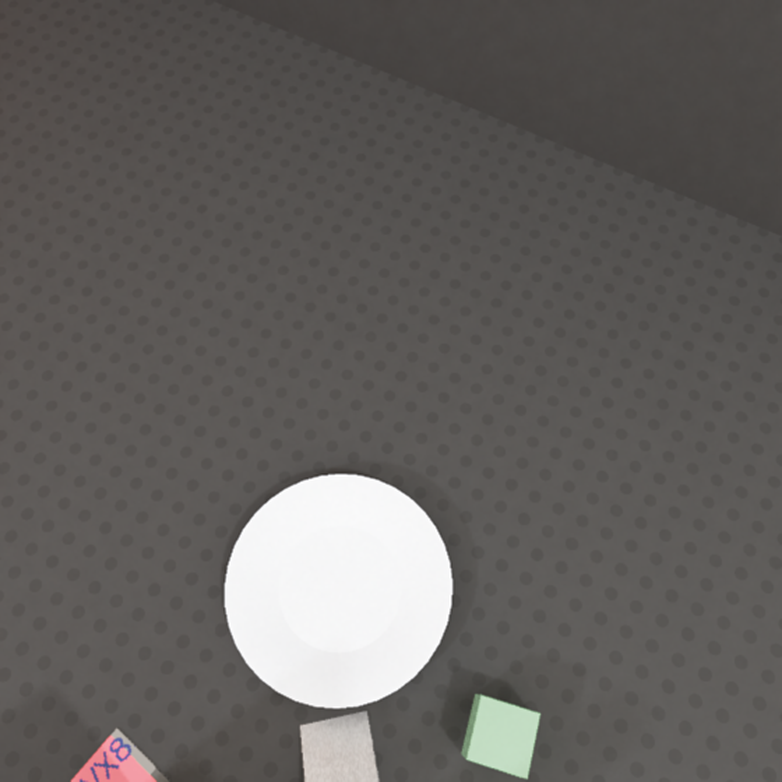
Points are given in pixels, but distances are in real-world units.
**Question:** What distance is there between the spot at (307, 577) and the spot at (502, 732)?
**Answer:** 152 mm

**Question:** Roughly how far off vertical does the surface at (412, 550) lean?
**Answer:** 64°

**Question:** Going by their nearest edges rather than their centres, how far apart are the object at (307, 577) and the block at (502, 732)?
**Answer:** 36 mm

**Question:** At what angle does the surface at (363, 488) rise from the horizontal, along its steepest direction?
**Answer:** 23°

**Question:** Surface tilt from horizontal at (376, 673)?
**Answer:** 25°

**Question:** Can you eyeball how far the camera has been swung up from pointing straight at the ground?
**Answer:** 22°

